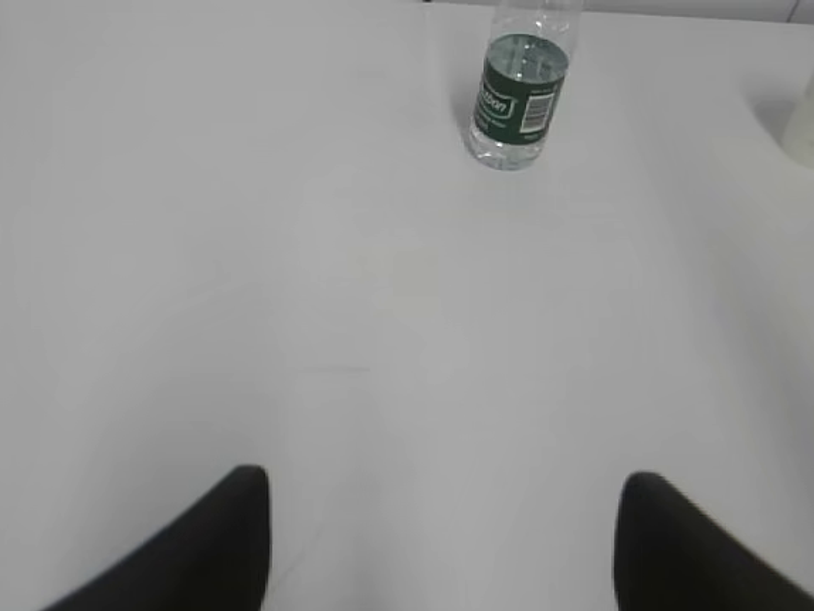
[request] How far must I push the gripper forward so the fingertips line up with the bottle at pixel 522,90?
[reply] approx. 39.7 cm
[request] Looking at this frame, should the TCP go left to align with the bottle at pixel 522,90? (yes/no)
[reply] no
